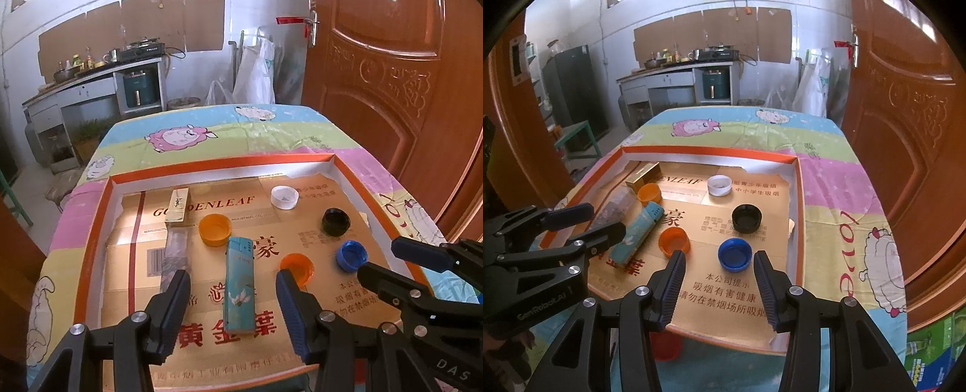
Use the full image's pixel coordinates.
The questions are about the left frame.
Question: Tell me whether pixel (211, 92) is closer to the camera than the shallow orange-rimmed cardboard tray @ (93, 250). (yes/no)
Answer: no

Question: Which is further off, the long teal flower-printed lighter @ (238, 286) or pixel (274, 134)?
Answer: Looks like pixel (274, 134).

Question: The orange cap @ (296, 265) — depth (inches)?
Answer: Depth: 6.9 inches.

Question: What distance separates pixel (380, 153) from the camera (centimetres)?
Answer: 61.2 centimetres, roughly.

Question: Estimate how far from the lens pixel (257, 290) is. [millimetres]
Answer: I'd say 166 millimetres.

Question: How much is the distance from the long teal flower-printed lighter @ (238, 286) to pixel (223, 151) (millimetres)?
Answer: 233 millimetres

